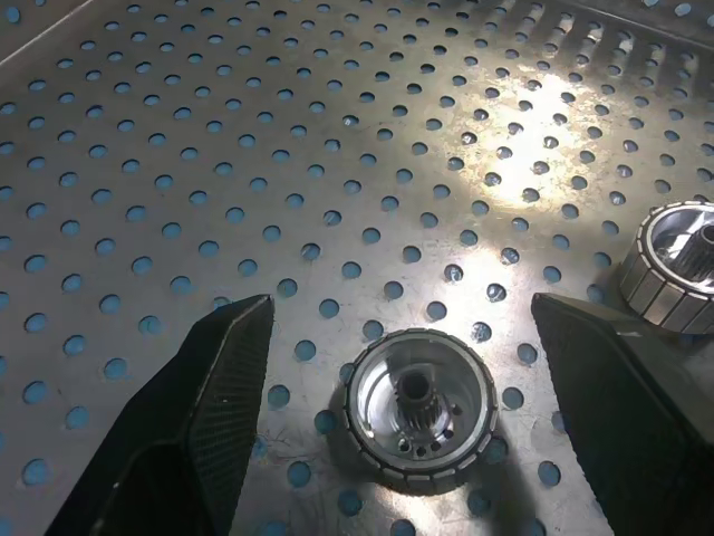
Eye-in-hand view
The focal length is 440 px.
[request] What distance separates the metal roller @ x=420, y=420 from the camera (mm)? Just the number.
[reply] 105
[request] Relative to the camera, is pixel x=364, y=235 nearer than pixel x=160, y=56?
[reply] Yes.
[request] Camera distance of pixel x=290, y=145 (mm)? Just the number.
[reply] 164
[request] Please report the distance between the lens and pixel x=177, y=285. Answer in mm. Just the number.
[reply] 134
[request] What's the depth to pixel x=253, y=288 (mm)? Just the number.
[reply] 135
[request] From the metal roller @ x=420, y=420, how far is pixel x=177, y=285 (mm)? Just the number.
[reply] 82
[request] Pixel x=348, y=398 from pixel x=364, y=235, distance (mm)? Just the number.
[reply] 57
